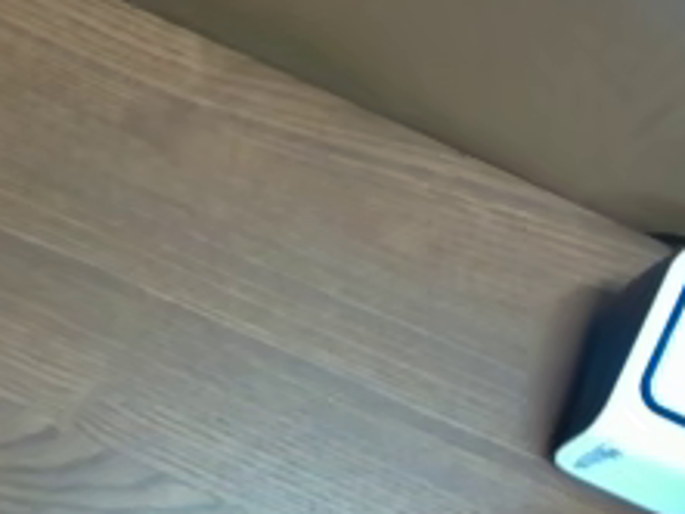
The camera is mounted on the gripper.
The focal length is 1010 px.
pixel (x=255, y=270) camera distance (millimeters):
568
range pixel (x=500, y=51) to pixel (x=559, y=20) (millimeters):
38
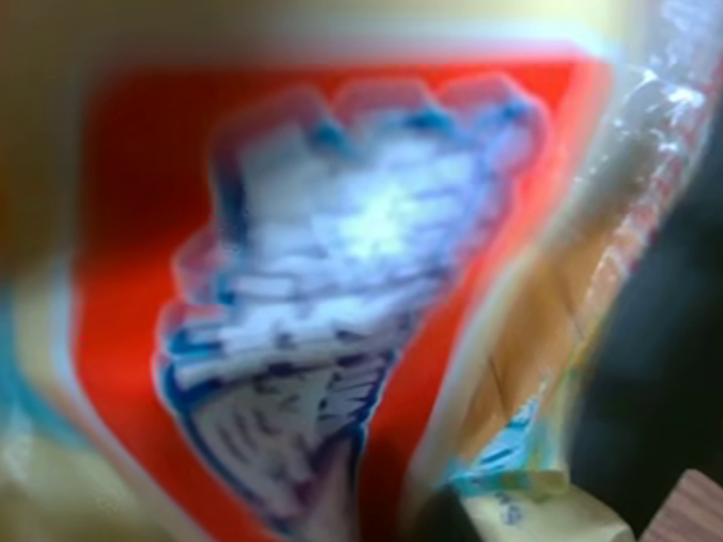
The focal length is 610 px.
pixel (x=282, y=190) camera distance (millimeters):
109
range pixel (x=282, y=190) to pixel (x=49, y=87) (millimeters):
42
